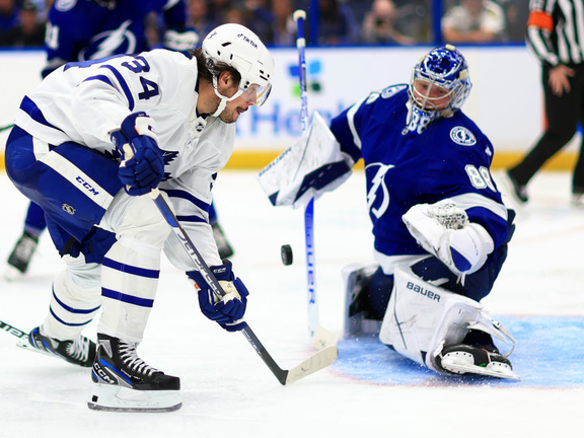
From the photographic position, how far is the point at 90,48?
8194 mm

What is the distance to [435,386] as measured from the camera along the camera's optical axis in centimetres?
488

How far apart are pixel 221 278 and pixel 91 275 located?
1.37 feet

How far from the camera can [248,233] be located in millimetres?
9772

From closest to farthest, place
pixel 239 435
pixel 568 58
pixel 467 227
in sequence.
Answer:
1. pixel 239 435
2. pixel 467 227
3. pixel 568 58

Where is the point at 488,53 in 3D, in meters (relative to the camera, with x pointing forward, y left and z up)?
(14.36, -1.48, 1.25)

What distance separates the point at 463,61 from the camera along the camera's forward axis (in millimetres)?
5435

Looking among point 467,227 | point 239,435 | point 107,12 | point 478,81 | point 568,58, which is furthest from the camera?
point 478,81

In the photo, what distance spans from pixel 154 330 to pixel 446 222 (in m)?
1.45

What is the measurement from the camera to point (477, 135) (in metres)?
5.44

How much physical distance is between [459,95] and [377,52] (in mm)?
9219

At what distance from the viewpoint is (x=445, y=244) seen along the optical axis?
16.1 feet

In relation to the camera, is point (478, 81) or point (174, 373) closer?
point (174, 373)

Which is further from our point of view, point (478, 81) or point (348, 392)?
point (478, 81)

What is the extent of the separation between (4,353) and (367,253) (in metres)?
3.43

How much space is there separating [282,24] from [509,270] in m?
7.38

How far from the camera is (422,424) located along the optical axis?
4308mm

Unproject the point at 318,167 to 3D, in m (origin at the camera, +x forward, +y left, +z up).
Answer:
(5.90, -0.08, 0.16)

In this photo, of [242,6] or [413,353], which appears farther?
[242,6]

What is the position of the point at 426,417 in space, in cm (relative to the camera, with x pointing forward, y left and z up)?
(440, -31, -46)

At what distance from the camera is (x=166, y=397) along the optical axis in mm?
4528

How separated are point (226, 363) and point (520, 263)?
3.22m

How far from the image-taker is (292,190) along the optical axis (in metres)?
5.92
